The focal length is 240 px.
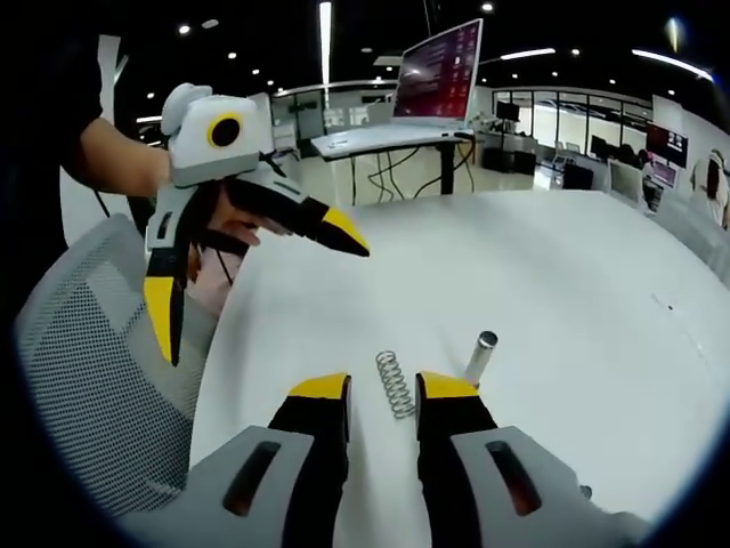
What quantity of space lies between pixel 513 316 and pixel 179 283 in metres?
0.27

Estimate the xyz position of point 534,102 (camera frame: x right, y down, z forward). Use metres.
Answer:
(3.725, -3.897, 3.688)

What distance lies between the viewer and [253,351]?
195 mm

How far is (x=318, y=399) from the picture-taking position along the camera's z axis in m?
0.08

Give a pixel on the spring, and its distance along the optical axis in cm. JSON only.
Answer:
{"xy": [396, 381], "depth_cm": 16.0}

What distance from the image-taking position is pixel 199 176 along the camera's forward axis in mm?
134

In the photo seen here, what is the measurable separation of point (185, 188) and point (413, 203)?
42.4 centimetres

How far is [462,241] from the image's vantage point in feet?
1.11

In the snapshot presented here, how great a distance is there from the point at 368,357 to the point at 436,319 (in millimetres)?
73

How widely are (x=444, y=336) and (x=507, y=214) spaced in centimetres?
34.8

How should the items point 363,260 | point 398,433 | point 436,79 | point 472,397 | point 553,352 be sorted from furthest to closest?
point 436,79, point 363,260, point 553,352, point 398,433, point 472,397

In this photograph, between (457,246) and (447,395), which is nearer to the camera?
(447,395)

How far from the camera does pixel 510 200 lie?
0.49m

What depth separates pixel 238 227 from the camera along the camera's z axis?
0.22 m

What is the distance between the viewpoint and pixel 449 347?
188 millimetres

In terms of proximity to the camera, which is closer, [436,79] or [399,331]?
[399,331]

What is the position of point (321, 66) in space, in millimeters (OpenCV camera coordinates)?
(-1190, -4493, 3878)

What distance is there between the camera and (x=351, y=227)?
19.6cm

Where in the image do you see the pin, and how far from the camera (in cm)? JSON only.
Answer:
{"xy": [480, 356], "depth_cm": 12.5}
